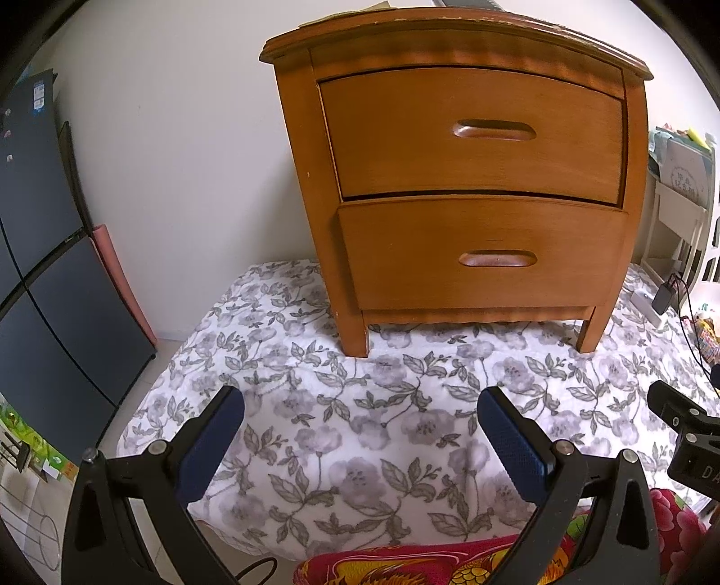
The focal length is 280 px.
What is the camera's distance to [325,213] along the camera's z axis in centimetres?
32.5

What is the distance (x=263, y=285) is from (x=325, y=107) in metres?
0.56

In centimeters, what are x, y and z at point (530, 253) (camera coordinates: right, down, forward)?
(20.7, -6.8, 28.2)

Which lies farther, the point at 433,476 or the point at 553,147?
the point at 433,476

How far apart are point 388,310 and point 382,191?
17.1cm

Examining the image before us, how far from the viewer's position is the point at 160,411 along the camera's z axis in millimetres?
423

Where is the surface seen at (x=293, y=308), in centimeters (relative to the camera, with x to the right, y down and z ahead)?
(-15.0, -0.3, 62.2)

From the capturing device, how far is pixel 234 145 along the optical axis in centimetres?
64.6

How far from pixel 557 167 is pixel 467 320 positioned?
252 mm

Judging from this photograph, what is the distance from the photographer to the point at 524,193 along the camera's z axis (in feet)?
0.87

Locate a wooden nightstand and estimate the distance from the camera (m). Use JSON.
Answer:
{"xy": [472, 189], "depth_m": 0.277}

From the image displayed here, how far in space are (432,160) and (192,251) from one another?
3.232ft

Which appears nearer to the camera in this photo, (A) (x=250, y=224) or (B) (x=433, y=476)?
(B) (x=433, y=476)

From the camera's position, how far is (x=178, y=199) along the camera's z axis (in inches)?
31.01

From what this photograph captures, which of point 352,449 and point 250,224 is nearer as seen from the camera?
point 352,449

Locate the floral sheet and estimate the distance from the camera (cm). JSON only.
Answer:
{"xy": [405, 405], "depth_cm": 38.4}

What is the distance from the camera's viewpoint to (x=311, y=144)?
0.27 metres

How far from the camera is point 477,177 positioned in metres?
0.27

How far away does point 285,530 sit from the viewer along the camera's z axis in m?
0.25
